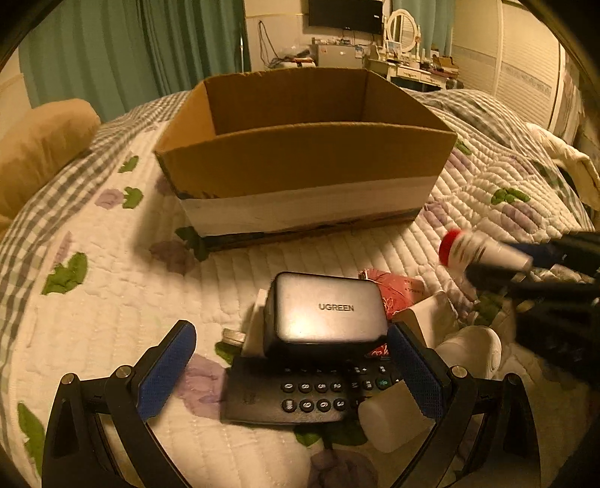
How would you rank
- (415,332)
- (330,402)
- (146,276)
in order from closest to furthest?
1. (330,402)
2. (415,332)
3. (146,276)

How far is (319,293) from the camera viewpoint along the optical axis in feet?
0.40

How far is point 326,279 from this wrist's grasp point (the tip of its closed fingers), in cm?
3.0

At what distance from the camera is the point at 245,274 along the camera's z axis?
189 mm

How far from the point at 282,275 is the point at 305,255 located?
8.0 cm

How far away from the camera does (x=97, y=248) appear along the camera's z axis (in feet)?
0.42

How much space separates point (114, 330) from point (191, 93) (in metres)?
0.22

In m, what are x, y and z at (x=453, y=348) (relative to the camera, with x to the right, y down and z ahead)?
(0.089, 0.050, 0.095)

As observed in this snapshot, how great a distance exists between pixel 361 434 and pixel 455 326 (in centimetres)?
10.8

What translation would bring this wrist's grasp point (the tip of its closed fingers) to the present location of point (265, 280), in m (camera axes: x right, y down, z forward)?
(-0.020, -0.015, 0.057)

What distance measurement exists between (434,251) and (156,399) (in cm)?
24.6

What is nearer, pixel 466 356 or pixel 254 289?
pixel 466 356

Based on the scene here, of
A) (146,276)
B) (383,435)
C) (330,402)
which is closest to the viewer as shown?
(383,435)

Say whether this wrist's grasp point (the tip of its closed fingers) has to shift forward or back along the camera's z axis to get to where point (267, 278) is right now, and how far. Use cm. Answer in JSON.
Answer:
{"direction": "forward", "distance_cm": 5.8}

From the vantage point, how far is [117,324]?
10.8 centimetres

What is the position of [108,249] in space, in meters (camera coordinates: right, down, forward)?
(-0.139, -0.006, 0.136)

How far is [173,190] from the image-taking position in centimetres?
13.6

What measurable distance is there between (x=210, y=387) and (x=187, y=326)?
42 millimetres

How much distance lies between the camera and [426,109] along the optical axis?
0.15 metres

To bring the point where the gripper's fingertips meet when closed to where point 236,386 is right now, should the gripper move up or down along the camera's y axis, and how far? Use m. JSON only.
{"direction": "down", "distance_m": 0.034}

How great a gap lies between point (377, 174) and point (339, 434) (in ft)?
0.56

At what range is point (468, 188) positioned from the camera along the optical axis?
21.1cm

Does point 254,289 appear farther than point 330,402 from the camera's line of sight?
Yes

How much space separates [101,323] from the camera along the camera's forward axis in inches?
3.95

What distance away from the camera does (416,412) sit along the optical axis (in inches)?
2.98

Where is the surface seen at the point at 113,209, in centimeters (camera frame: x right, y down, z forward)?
(-17.9, -4.8, 17.9)

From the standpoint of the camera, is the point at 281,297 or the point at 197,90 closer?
the point at 281,297
